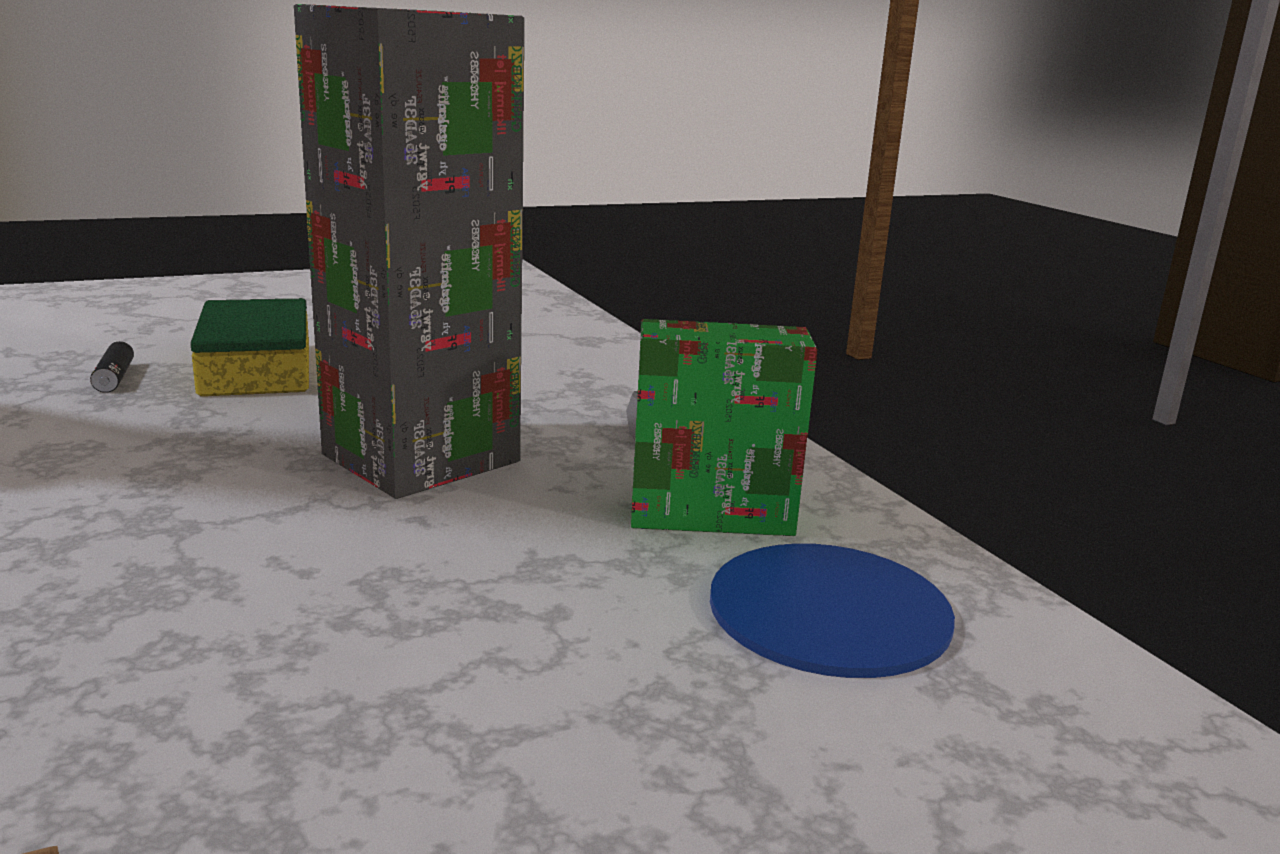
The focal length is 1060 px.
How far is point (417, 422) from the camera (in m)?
0.465
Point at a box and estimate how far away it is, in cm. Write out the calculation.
Position in the image: (414, 238)
Edge pixels: (309, 251), (521, 253)
Size in the image = √((521 - 309)² + (253 - 251)²) = 212 px
Real size ≈ 9.3 cm
Depth = focal length · real size / size in the image = 1060 · 9.3 / 212 = 46.5 cm
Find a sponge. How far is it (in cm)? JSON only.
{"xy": [251, 347], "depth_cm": 57.4}
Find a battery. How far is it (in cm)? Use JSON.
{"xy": [112, 367], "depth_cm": 57.5}
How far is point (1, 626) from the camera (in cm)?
36.2
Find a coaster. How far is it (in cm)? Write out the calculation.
Position in the image: (832, 610)
Edge pixels: (711, 590), (953, 631)
Size in the image = √((953 - 711)² + (631 - 590)²) = 245 px
Real size ≈ 8.9 cm
Depth = focal length · real size / size in the image = 1060 · 8.9 / 245 = 38.5 cm
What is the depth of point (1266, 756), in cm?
33.0
